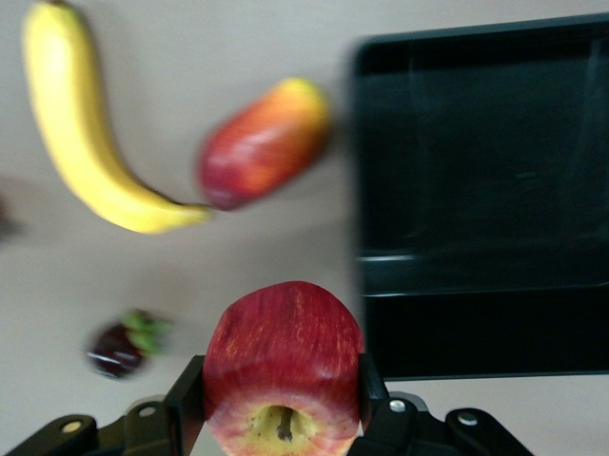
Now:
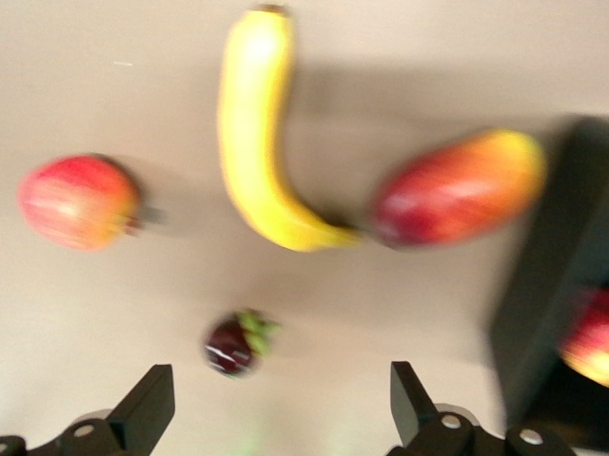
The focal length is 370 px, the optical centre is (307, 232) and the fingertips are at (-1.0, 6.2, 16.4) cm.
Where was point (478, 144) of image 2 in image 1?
[268, 94]
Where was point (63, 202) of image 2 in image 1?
out of view
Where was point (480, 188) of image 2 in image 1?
[271, 131]
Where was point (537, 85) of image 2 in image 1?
[314, 35]
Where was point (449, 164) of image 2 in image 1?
[246, 117]
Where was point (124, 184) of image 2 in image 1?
out of view
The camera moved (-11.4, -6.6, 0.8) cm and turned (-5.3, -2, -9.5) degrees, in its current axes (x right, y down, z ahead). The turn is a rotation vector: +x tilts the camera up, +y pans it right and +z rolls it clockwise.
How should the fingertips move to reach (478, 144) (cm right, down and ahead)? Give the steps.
In image 1: (268, 94)
Lens distortion: small
Corrected for the turn = (268, 94) rotated by (5.3, 2, 9.5) degrees = (307, 50)
Parallax in x = 307 - 478 = -171 px
Pixels from centre = 307 - 307 = 0 px
Depth = (focal length · move right - pixels from centre · move ahead) / parallax = (370 · (-11.4) - 0 · 0.8) / (-171) = (-4218 - 0) / (-171) = -4218 / (-171) = 24.7 cm
Right of the camera = (x - centre x) · depth / focal length = (478 - 307) · 24.7 / 370 = 11.4 cm
Down from the camera = (y - centre y) · depth / focal length = (144 - 232) · 24.7 / 370 = -5.9 cm
Offset = (right, down, depth) - fingertips = (11.4, -5.9, 24.7) - (-1.0, 6.2, 16.4) = (12.4, -12.1, 8.3) cm
Between the fingers? no
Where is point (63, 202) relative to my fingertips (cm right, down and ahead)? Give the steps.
In image 1: out of view, so can't triangulate
Depth ≈ 28.0 cm
Right of the camera ≈ -18.7 cm
Down from the camera ≈ -2.2 cm
Offset = (right, down, depth) - fingertips = (-18.7, -2.2, 28.0) - (-1.0, 6.2, 16.4) = (-17.7, -8.4, 11.6) cm
Between the fingers? no
